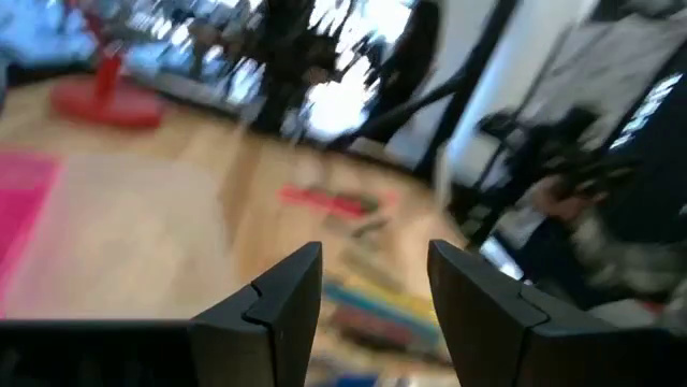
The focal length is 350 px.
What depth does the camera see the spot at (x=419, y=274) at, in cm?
45.0 centimetres
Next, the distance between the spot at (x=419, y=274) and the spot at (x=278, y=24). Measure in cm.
41.5 centimetres
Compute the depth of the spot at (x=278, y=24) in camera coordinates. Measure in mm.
519 millimetres
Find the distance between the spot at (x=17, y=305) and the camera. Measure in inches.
8.8 inches
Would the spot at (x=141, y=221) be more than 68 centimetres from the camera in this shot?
Nope
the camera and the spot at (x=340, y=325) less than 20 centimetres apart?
Nope
